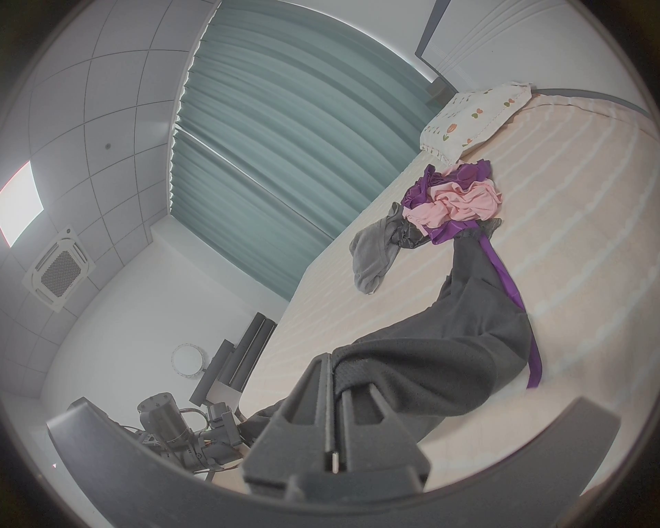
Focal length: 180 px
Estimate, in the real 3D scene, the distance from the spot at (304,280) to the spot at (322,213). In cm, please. 72.9
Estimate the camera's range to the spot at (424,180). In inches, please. 15.1
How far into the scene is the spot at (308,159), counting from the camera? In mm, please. 1490
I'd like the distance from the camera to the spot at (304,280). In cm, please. 161.2
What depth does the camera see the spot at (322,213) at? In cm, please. 182.2
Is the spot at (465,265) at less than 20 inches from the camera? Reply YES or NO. YES
